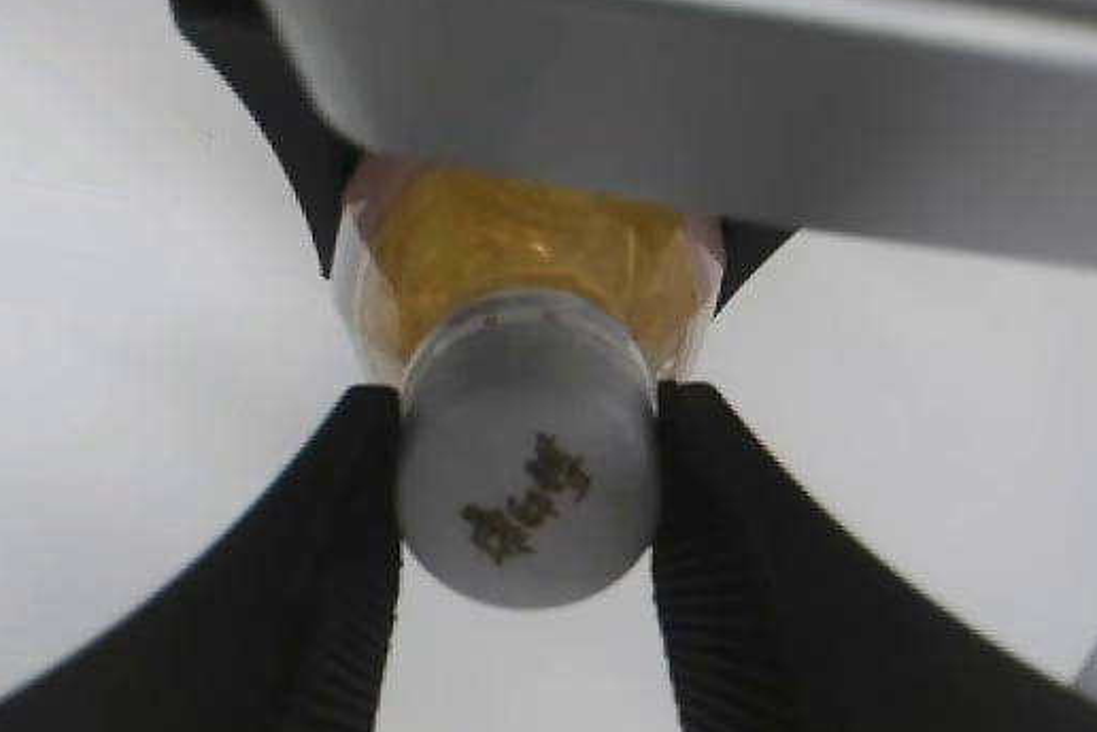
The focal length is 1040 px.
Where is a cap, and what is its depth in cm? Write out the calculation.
Position in the image: (526, 481)
Edge pixels: (527, 290), (527, 607)
Apparent span = 607 − 290 = 317 px
Real span ≈ 3.3 cm
Distance = focal length × real span / apparent span = 1040 × 3.3 / 317 = 10.8 cm
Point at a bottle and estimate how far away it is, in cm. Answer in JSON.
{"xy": [526, 311], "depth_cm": 11.2}
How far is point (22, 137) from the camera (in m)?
0.286
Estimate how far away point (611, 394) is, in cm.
10.3
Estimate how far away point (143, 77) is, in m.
0.294
